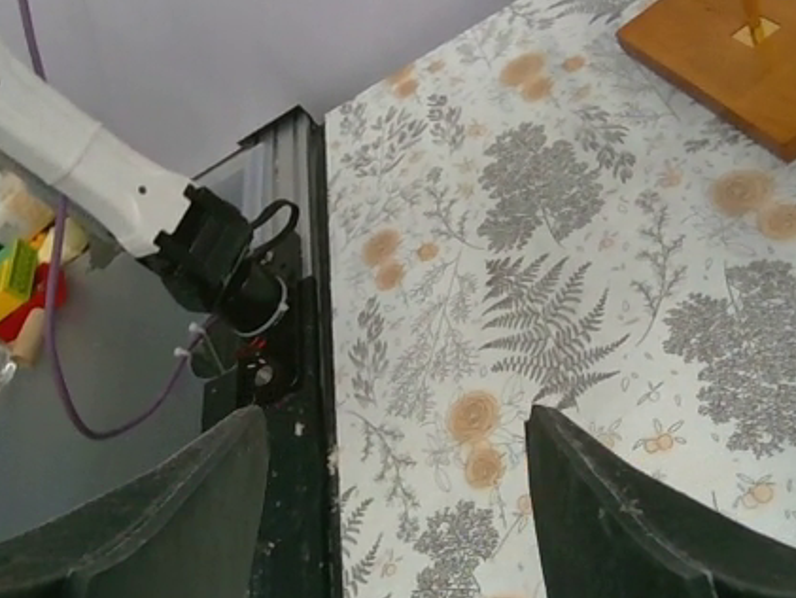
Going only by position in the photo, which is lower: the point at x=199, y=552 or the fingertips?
The point at x=199, y=552.
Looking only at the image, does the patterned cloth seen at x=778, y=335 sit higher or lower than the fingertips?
Higher.
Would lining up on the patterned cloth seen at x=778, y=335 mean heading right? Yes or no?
Yes.
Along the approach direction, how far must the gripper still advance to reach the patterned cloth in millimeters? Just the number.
195
